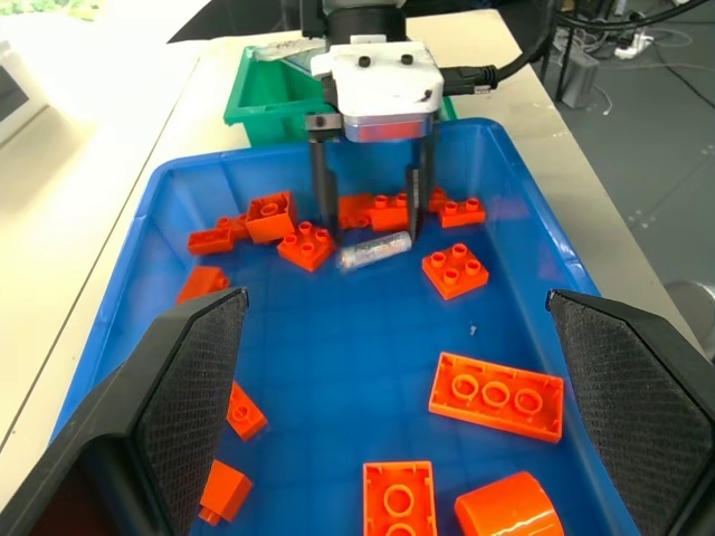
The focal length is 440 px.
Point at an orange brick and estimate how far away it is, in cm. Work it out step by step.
Location: (517, 401)
Endpoints: (434, 382), (562, 411)
Size in pixels = √((562 − 434)² + (411 − 382)²) = 131 px
Physical size ≈ 5.9 cm
Depth = focal length × physical size / size in pixels = 440 × 5.9 / 131 = 19.8 cm
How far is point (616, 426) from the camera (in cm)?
7.2
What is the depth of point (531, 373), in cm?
20.9
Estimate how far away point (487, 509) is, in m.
0.163
